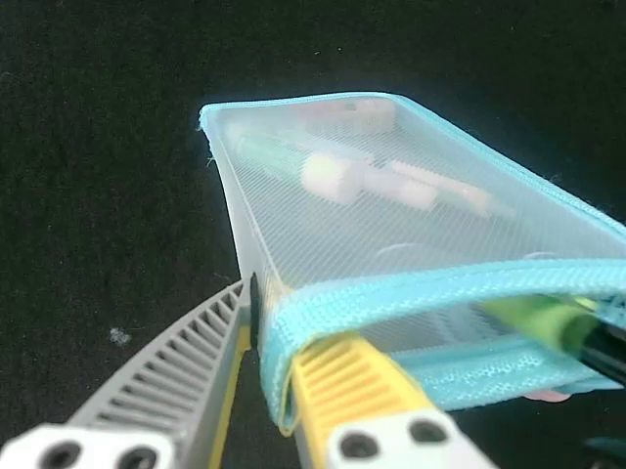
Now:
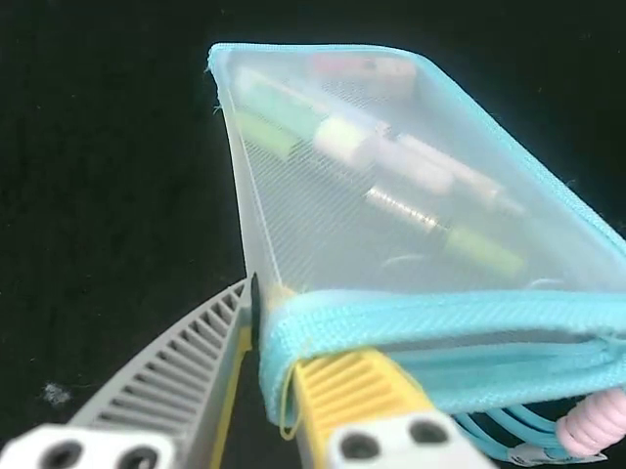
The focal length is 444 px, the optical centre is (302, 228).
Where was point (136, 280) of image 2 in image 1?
[170, 241]
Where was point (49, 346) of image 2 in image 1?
[108, 299]
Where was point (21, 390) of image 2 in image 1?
[90, 336]
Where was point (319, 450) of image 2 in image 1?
on the gripper
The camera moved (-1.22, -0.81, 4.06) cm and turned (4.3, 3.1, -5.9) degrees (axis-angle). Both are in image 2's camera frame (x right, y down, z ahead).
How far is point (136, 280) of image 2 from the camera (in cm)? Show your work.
Match in image 1: (170, 241)
Lens distortion: small
With the camera's turn undone = (170, 241) rotated by (-4.3, -3.1, 5.9) degrees = (140, 260)
Disparity in y = 260 - 280 = -20 px
Pixels from centre = 260 - 228 = 32 px
Depth = (focal length * move down - pixels from centre * move ahead) / disparity = (444 * (-0.81) - 32 * 4.06) / (-20) = (-359.64 - 129.92) / (-20) = -489.56 / (-20) = 24.5 cm
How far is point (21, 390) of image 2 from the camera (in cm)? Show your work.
Match in image 1: (90, 336)
Lens distortion: small
With the camera's turn undone = (90, 336) rotated by (-4.3, -3.1, 5.9) degrees = (43, 351)
Disparity in y = 351 - 390 = -39 px
Pixels from centre = 351 - 228 = 123 px
Depth = (focal length * move down - pixels from centre * move ahead) / disparity = (444 * (-0.81) - 123 * 4.06) / (-39) = (-359.64 - 499.38) / (-39) = -859.02 / (-39) = 22.0 cm
